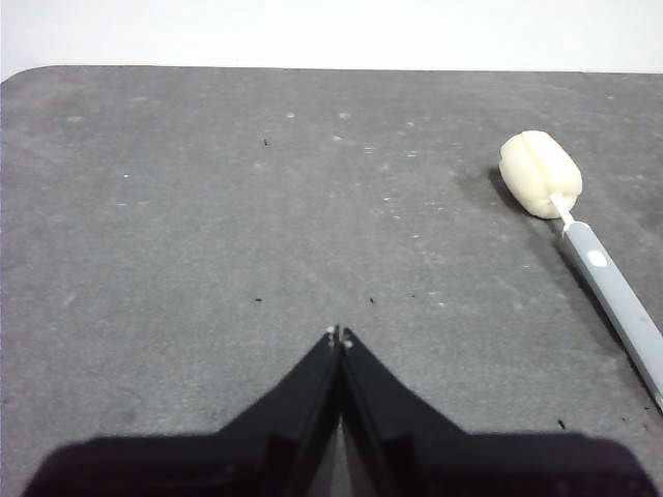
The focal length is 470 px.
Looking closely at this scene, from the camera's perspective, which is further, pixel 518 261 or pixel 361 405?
pixel 518 261

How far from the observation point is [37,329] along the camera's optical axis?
0.888ft

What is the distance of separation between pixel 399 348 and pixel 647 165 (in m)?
0.39

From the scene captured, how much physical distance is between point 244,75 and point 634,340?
1.921 ft

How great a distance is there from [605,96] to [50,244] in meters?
0.70

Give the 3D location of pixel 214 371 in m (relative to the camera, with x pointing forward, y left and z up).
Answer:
(0.252, 0.066, -0.065)

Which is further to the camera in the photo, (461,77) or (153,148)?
(461,77)

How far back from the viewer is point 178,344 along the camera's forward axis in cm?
26.6

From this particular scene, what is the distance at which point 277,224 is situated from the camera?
36.9 centimetres

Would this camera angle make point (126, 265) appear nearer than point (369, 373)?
No

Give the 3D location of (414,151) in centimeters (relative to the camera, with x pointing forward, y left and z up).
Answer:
(49.3, -7.9, 10.2)

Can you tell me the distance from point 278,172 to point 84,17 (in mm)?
429

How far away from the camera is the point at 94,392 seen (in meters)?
0.24

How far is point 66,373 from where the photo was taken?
0.25 m

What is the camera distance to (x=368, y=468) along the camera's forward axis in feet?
0.28

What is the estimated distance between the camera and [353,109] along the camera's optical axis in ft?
1.91

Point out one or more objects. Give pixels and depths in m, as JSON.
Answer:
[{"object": "cup brush", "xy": [580, 243], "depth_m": 0.333}]

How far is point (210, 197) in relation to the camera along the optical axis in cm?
39.8
